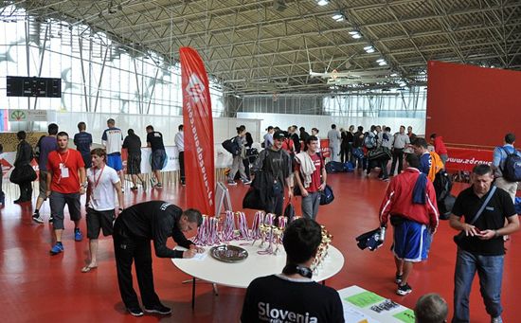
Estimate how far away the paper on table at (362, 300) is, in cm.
268.9
